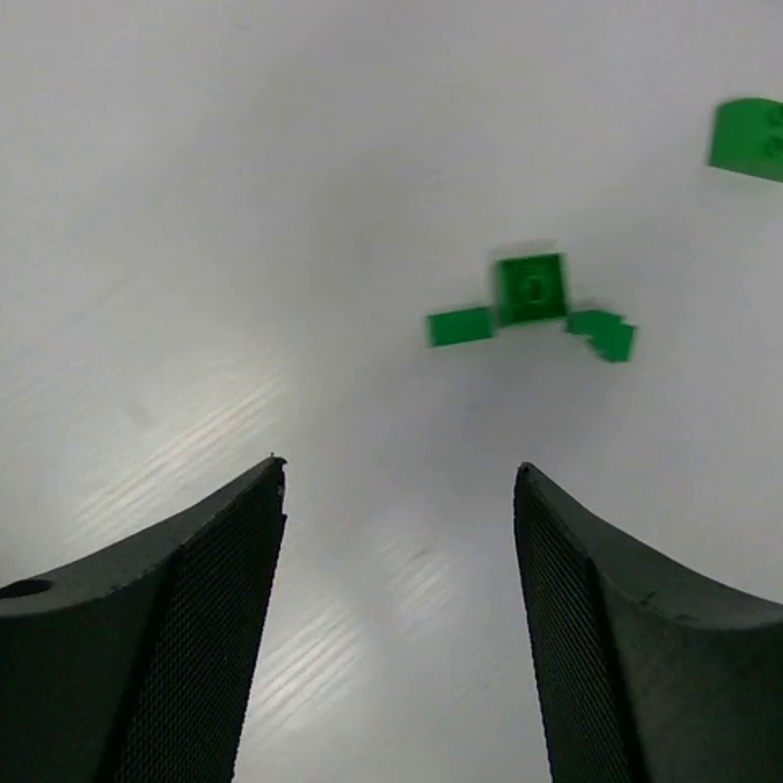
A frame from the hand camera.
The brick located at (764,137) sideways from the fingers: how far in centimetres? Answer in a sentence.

The side-to-side move that centers the gripper on the brick located at (764,137) is 17.5 cm to the right.

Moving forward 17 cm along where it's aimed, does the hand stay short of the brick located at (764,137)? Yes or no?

yes

